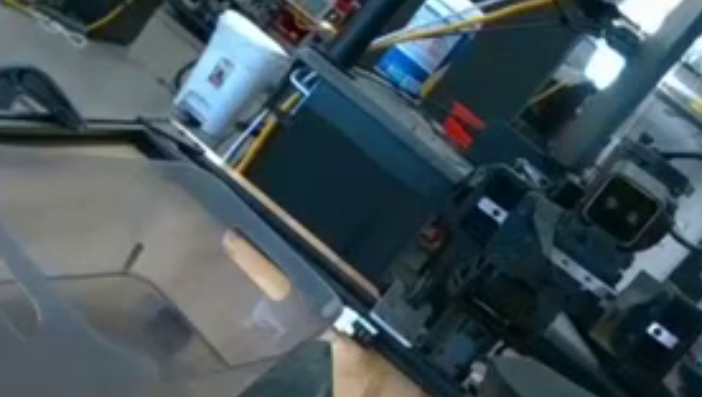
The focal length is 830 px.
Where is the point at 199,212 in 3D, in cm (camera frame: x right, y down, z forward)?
(-9.9, 1.0, 53.8)

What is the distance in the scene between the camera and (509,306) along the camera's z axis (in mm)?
750

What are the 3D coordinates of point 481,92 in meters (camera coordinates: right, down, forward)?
(0.221, -0.178, 1.414)

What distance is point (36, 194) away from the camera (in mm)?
433

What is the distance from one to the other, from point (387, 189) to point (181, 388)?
736mm

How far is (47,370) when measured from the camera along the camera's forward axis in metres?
0.323

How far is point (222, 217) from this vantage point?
536 mm

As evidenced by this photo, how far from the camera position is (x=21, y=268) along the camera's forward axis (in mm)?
328

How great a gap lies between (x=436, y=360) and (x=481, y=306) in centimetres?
6.5

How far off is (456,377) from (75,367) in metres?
0.497

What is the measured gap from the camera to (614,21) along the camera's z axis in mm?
1269

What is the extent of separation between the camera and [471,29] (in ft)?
4.368

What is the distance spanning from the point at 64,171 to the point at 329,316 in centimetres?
18.3

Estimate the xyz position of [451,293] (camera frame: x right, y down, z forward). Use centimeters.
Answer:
(9.2, 8.9, 75.9)

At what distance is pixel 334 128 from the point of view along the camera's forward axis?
3.616ft

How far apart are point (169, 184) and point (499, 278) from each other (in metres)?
0.341

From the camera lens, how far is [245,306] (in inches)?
20.75
